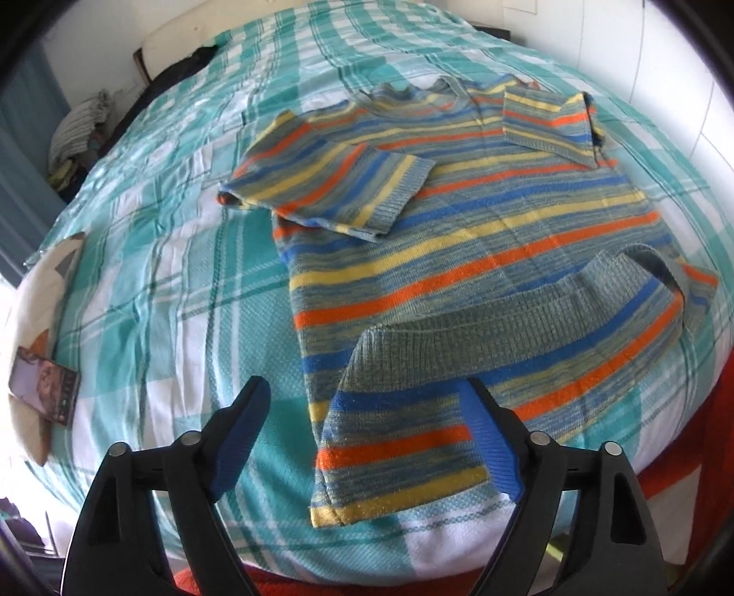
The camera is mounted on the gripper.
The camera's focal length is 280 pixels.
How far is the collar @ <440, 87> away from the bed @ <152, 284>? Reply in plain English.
From the collar @ <440, 87> to the bed @ <152, 284> it is 43.3cm.
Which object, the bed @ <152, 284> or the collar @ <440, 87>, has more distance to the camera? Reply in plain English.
Of the bed @ <152, 284> and the collar @ <440, 87>, the one farther from the camera is the collar.
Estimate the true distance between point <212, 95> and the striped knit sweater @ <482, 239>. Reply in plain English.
distance from point <212, 95> to the striped knit sweater @ <482, 239> is roughly 87.7cm
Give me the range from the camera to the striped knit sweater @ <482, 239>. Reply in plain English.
In camera coordinates, the striped knit sweater @ <482, 239> has a depth of 17.3cm.
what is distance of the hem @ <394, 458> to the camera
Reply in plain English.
The camera is separated from the hem @ <394, 458> by 11.4cm.
